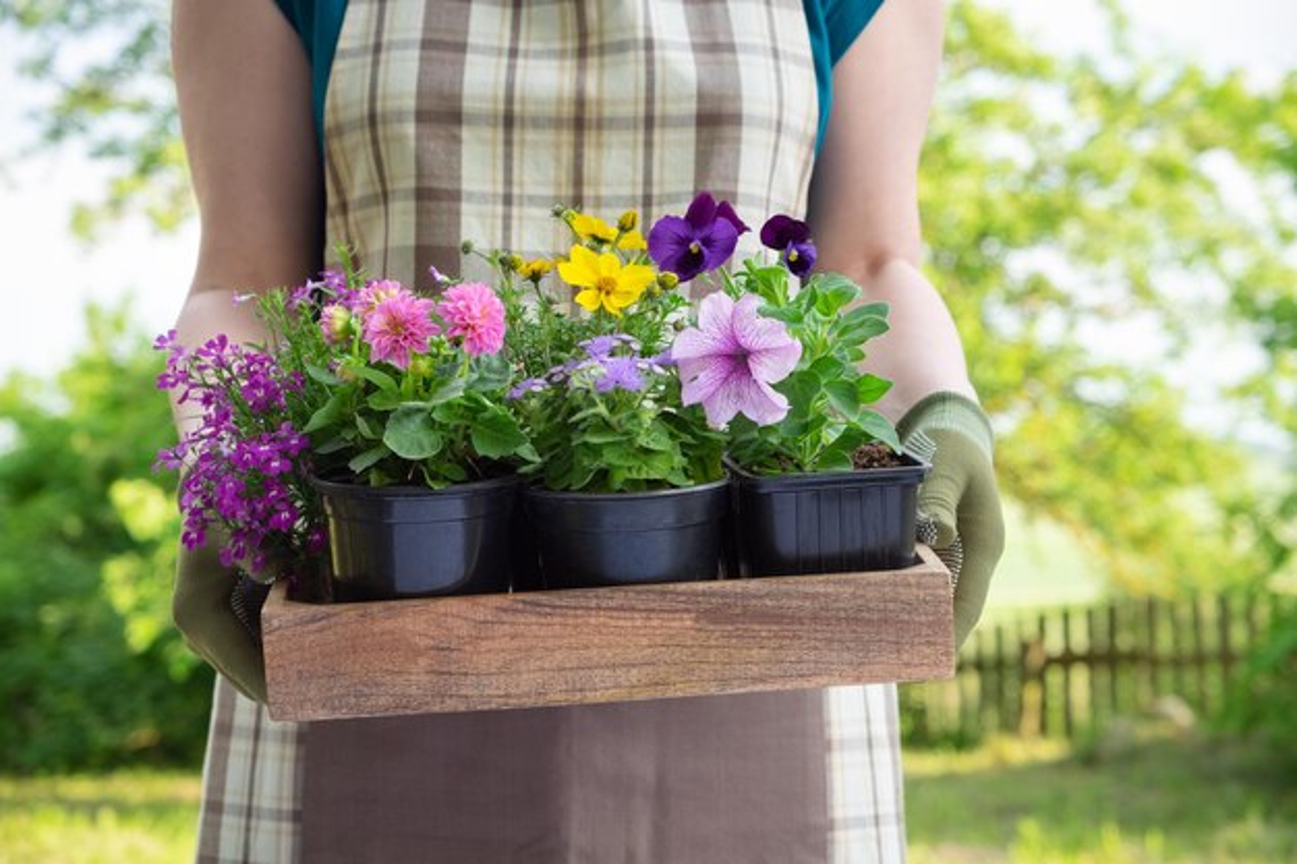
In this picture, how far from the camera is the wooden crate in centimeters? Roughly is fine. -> approximately 116 centimetres
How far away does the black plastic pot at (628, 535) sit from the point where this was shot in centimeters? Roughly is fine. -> approximately 117 centimetres
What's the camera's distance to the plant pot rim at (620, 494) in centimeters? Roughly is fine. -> approximately 117 centimetres
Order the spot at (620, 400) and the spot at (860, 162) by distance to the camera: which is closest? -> the spot at (620, 400)
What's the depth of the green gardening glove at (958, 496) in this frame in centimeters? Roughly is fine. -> approximately 131 centimetres
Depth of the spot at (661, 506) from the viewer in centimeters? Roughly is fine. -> approximately 117 centimetres
